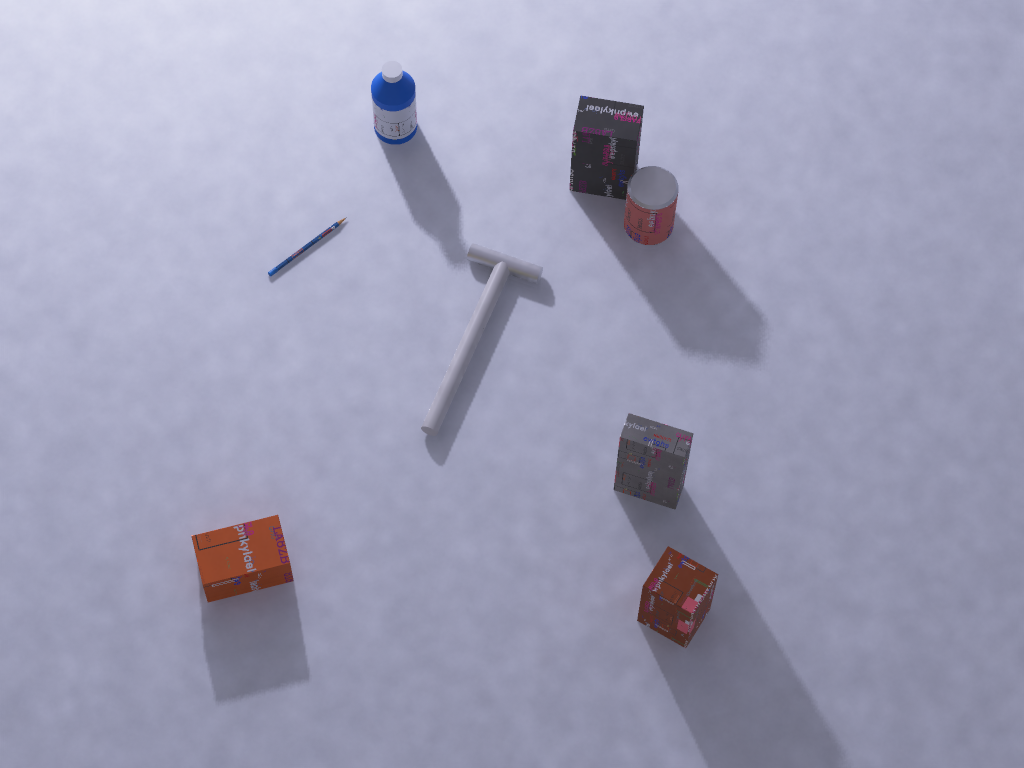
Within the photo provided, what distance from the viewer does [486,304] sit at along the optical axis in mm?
3307

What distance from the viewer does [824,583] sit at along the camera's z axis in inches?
123.72

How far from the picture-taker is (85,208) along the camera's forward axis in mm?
3403

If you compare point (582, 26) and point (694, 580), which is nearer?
point (694, 580)

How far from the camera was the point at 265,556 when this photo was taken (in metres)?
3.08

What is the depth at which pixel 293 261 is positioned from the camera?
336.6 cm

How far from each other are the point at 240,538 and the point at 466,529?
0.32 metres

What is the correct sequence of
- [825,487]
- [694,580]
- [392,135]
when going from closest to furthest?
[694,580] < [825,487] < [392,135]

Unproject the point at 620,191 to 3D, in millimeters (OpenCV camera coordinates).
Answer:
(162, -287, 3400)

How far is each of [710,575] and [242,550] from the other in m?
0.63

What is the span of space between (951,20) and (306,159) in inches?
40.63

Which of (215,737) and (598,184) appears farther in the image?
(598,184)

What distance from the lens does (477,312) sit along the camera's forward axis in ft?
10.83

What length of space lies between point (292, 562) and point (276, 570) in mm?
64

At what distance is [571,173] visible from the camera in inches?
133.11

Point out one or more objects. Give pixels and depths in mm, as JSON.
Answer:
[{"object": "pencil", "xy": [305, 247], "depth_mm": 3368}]

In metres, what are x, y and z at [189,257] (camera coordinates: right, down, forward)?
(-0.476, -0.187, 3.367)

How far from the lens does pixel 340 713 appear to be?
3051mm
